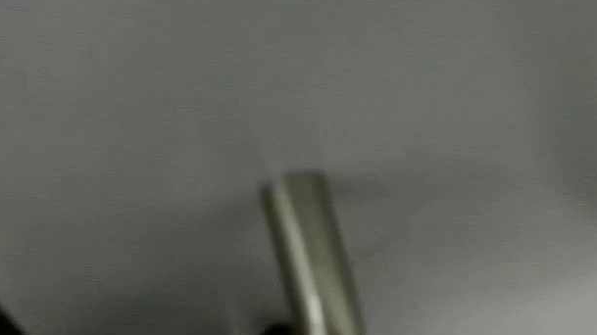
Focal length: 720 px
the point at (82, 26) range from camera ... 82 mm.
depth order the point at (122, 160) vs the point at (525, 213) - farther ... The point at (525, 213).
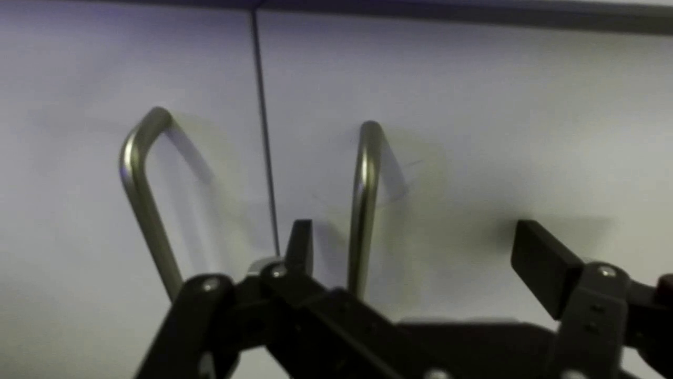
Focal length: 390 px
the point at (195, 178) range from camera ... 166 mm.
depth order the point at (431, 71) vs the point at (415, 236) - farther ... The point at (415, 236).
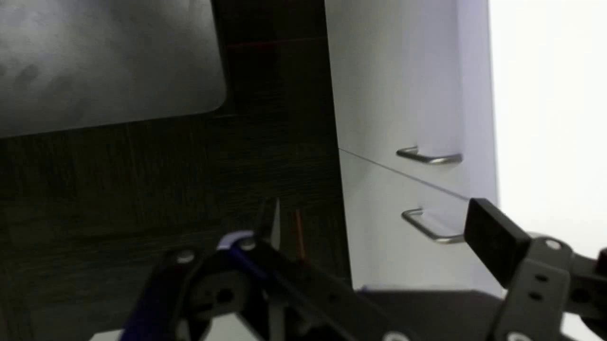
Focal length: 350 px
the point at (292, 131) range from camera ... 1140 mm.
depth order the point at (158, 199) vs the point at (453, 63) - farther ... The point at (158, 199).
